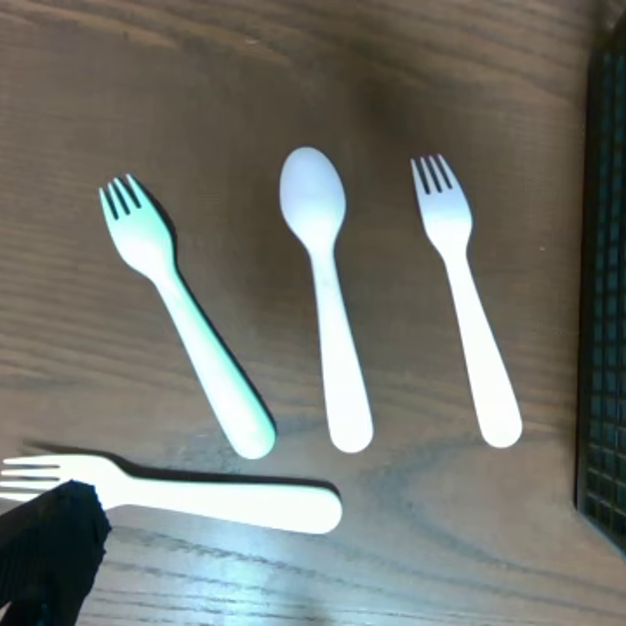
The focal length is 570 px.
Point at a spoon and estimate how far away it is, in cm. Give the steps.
Location: (312, 192)
Edges: (302, 147), (362, 449)
Span in pixels = √((362 − 302)² + (449 − 147)²) = 308 px
True span ≈ 16.1 cm
Depth = focal length × true span / span in pixels = 570 × 16.1 / 308 = 29.8 cm
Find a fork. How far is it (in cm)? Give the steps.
Location: (444, 206)
Edges: (432, 157), (504, 446)
Span in pixels = √((504 − 432)² + (446 − 157)²) = 298 px
True span ≈ 15.9 cm
Depth = focal length × true span / span in pixels = 570 × 15.9 / 298 = 30.4 cm
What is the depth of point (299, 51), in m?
0.305
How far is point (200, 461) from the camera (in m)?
0.282
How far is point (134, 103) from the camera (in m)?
0.294
